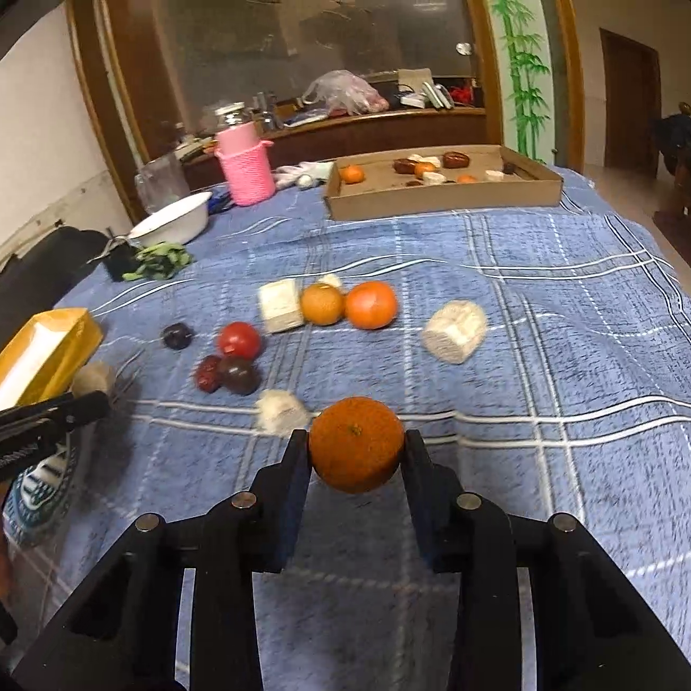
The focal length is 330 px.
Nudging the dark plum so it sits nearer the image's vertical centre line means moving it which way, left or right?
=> Right.
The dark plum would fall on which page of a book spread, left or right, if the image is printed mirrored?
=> Right.
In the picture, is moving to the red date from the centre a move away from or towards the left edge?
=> Towards.
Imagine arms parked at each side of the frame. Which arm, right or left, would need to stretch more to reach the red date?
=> Right.
